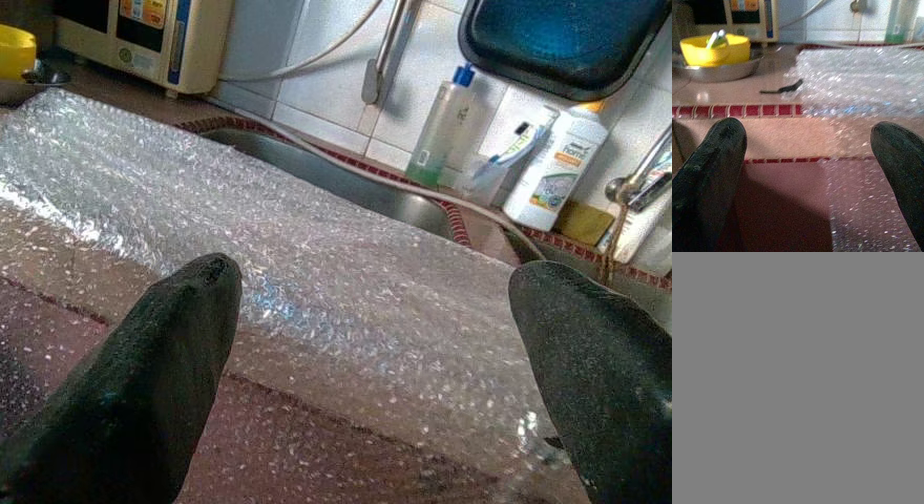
more distant: the wrap at pixel <317, 263> or the surface at <658, 18> - the surface at <658, 18>
closer to viewer the surface at <483, 94> vs the surface at <160, 230> - the surface at <160, 230>
estimated depth of the surface at <44, 203> - 0.282 metres
the surface at <446, 385>/the surface at <504, 77> farther from lens - the surface at <504, 77>
the surface at <518, 63> camera depth - 0.655 metres
Distance (the wrap at pixel <317, 263>, the surface at <446, 385>) - 0.115 metres
